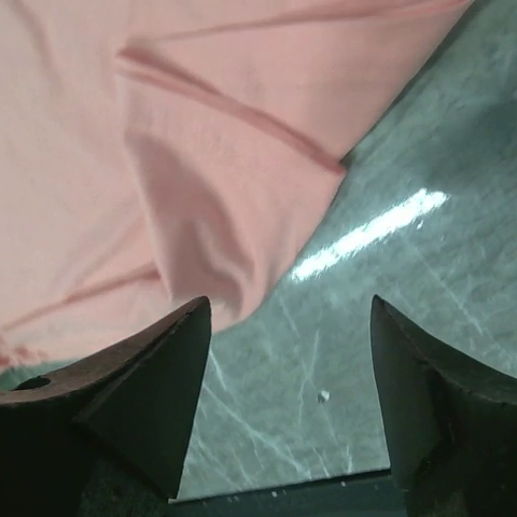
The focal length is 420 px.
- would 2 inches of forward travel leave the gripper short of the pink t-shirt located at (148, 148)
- Yes
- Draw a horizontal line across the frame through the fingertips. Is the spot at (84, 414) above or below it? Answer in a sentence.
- The spot at (84, 414) appears below the fingertips in the frame.
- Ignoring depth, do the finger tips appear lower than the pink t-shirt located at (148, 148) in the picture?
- Yes.
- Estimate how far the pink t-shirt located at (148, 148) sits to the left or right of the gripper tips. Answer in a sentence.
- The lateral move that lines the hand up with the pink t-shirt located at (148, 148) is 8.1 centimetres left.
